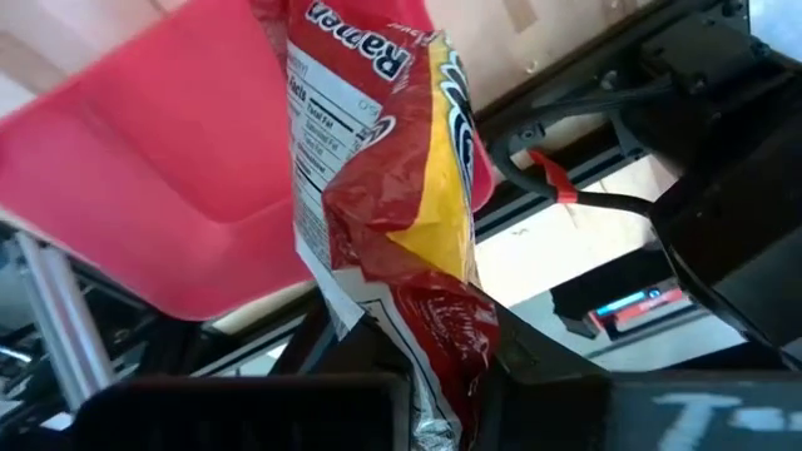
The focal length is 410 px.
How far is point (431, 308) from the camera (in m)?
0.068
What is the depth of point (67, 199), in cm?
18.3
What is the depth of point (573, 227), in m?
0.288
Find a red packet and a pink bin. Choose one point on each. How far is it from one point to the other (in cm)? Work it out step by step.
Red packet: pixel (390, 214), depth ≈ 7.4 cm
Pink bin: pixel (138, 163), depth ≈ 22.3 cm
Difference in the image plane ≈ 14.5 cm
Depth difference = 22.3 − 7.4 = 14.9 cm
Distance = √(difference in the image plane² + depth difference²) = √(14.5² + 14.9²) = 20.8 cm
